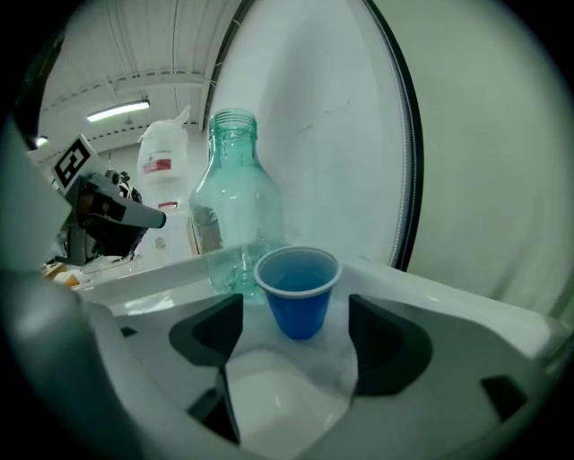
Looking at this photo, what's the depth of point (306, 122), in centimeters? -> roughly 19.3 cm
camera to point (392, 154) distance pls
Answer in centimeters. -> roughly 12.5 cm
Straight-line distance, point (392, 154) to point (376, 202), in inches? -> roughly 2.5 in
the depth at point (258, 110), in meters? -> roughly 0.326 m
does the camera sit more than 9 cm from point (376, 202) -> yes
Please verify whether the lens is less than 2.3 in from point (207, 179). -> no
